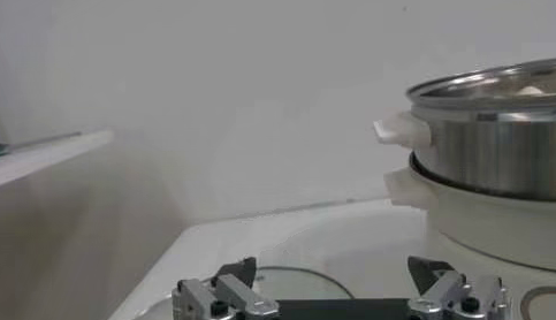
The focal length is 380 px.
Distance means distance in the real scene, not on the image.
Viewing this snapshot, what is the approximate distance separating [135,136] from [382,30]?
48.3 cm

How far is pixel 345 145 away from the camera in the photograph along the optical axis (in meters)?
0.690

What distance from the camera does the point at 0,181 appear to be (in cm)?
42.2

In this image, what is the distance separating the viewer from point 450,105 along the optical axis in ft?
0.918

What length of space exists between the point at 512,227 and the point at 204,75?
556 millimetres

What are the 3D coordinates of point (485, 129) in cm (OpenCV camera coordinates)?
(14.7, -2.2, 25.7)

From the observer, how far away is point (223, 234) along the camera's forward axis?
68.0cm

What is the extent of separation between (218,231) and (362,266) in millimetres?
305

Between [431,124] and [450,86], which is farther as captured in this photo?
[450,86]

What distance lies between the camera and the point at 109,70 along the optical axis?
70.0 cm

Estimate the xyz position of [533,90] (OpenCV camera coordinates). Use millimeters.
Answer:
(277, -76, 387)

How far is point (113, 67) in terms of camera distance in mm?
698

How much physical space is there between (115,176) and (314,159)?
0.384 meters

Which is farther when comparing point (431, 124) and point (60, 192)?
point (60, 192)

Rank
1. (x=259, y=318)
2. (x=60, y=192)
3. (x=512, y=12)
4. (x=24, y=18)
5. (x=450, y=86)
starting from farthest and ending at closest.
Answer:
(x=60, y=192) > (x=24, y=18) > (x=512, y=12) > (x=450, y=86) > (x=259, y=318)

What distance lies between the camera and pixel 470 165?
276mm

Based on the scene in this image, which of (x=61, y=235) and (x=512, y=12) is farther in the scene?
(x=61, y=235)

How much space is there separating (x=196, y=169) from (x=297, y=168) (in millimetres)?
192

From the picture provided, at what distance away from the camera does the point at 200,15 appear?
65.9cm

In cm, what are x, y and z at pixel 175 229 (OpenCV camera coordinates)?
(-20.2, 14.0, 77.1)

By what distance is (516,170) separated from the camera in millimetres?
245

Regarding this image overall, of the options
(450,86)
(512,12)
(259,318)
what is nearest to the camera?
(259,318)

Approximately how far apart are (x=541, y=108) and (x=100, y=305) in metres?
0.893
